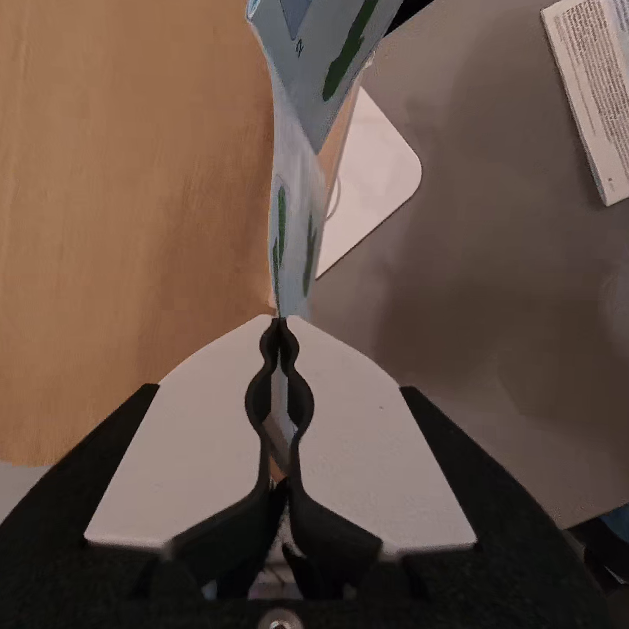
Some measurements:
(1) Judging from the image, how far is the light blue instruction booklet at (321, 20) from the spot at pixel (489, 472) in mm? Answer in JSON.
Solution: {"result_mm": 145}
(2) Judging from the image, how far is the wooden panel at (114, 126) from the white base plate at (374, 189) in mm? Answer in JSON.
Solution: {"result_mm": 350}
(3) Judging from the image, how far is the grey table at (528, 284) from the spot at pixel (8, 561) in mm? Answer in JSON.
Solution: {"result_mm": 504}
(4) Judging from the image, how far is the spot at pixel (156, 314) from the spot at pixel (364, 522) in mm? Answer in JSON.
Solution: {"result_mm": 154}
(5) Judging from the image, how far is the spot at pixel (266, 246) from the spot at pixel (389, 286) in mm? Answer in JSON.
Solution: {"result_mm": 228}
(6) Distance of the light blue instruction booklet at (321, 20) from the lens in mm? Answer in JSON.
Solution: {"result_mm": 144}
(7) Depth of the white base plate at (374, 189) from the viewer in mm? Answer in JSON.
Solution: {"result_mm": 461}
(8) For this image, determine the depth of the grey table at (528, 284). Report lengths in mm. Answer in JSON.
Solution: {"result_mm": 473}
